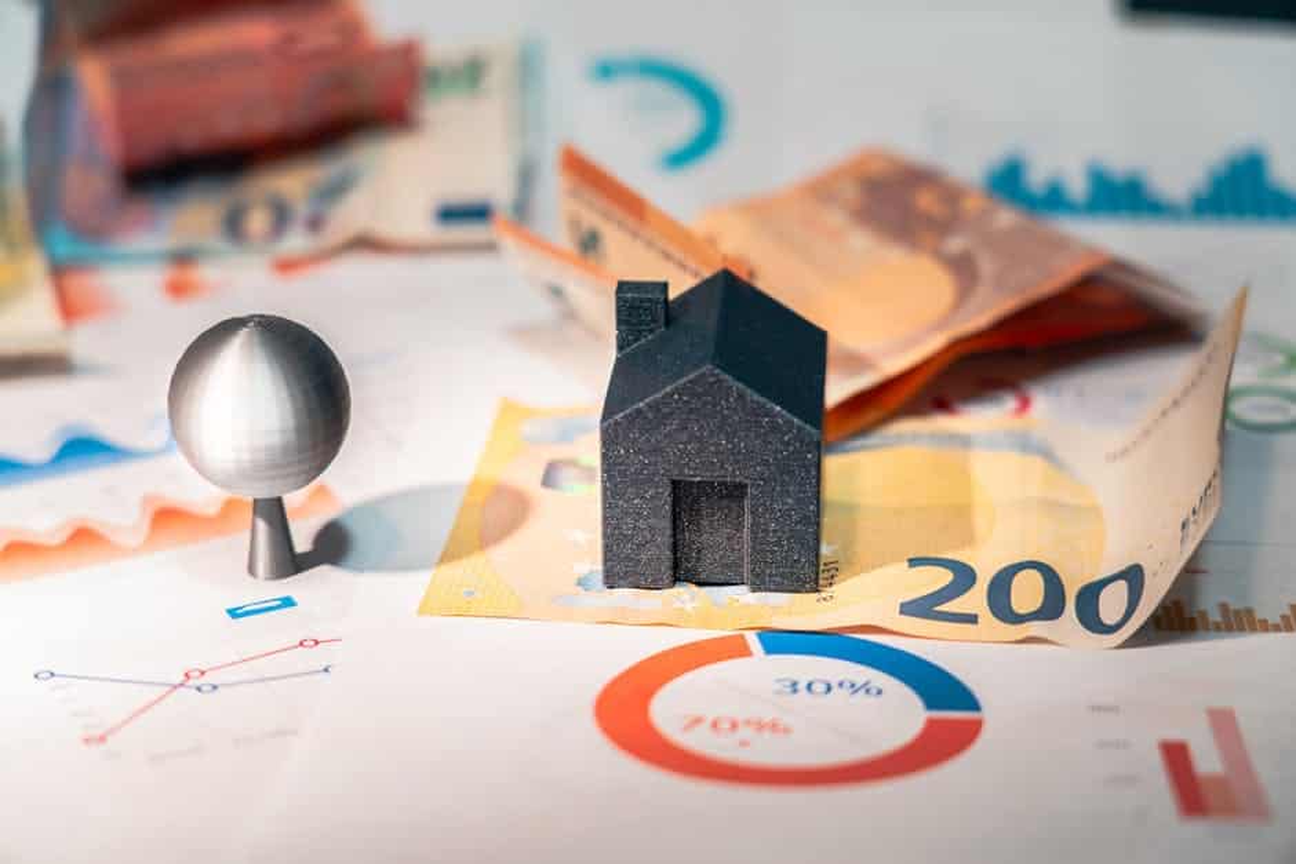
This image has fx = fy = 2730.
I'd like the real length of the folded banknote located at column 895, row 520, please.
13.7 cm

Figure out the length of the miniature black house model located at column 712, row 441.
5.1 cm

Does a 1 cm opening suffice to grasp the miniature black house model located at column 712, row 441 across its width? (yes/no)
no

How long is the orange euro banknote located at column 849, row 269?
13.7 cm

